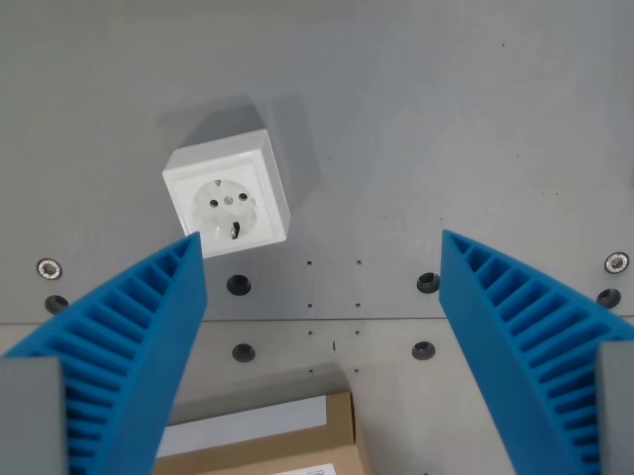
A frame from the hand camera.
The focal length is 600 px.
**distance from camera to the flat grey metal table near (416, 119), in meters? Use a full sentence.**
The camera's distance to the flat grey metal table near (416, 119) comes out to 0.389 metres.

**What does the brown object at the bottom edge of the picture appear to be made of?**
Cardboard.

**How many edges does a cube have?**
A cube has twelve edges.

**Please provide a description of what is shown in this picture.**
A white power socket rests on a grey table between two blue gripper fingers, with part of a cardboard box visible at the bottom edge.

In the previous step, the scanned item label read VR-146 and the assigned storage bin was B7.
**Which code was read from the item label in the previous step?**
VR-146.

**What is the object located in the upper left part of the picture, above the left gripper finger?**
It is a white power socket.

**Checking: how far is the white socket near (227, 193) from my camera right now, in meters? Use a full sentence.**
The white socket near (227, 193) has a depth from the camera of 0.374 metres.

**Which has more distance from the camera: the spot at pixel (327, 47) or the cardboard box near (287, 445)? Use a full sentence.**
From the camera's viewpoint, the farther of the cardboard box near (287, 445) and the spot at pixel (327, 47) is the cardboard box near (287, 445).

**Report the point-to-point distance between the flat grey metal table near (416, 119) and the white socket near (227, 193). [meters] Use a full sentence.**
From the flat grey metal table near (416, 119) to the white socket near (227, 193) it is 0.131 metres.

